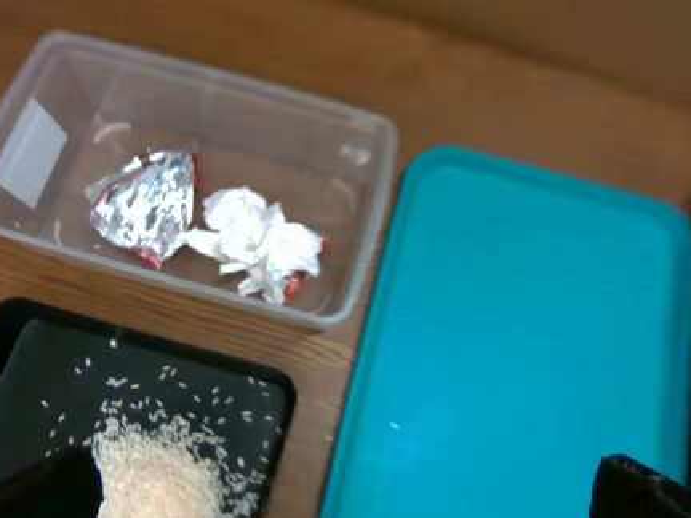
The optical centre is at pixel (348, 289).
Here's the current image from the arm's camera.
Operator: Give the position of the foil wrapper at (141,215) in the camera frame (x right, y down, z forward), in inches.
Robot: (-7.4, -2.7, 18.6)
